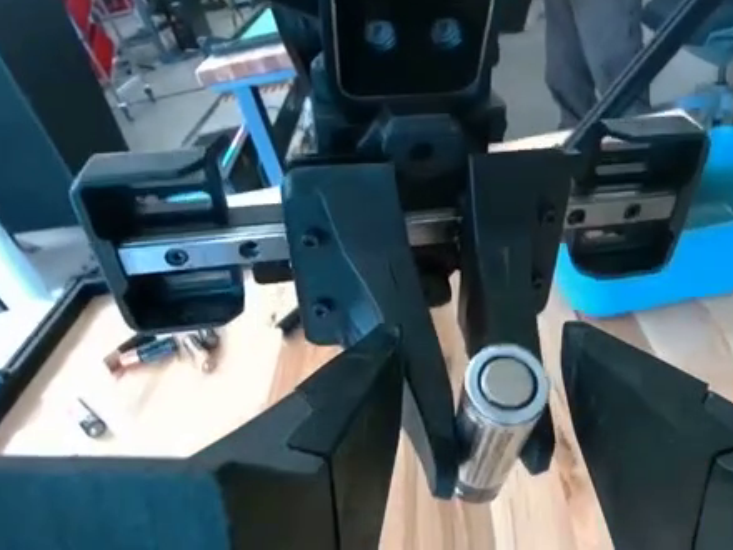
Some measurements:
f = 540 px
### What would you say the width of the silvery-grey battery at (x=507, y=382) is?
1.3 centimetres

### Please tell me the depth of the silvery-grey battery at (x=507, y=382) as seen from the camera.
9.0 centimetres

